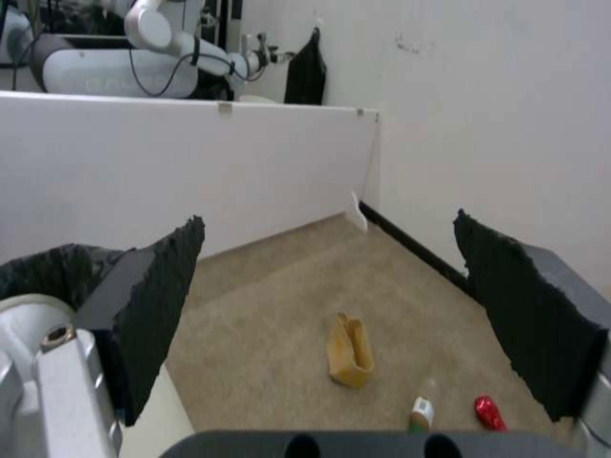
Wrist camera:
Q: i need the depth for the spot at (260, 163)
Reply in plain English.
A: I'd estimate 1.079 m.
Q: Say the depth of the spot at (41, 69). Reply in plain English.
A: It's roughly 0.960 m from the lens.
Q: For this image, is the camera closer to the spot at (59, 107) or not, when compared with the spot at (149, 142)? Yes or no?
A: yes
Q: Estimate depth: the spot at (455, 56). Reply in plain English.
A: Maybe 1.249 m.
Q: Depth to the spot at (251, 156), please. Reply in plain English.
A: It's 1.040 m away.
